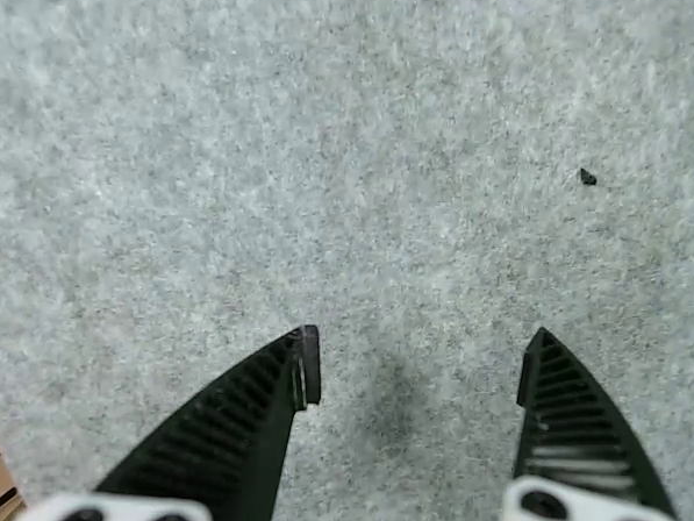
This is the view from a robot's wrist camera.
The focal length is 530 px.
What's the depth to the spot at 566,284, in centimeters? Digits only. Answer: 16.7
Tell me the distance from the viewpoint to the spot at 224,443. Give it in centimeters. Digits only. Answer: 9.2
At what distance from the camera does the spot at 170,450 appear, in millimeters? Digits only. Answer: 88
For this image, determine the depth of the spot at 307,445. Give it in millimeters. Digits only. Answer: 174
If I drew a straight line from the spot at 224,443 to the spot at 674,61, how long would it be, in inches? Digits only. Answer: 6.4
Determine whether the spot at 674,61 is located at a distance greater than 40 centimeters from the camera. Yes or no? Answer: No.
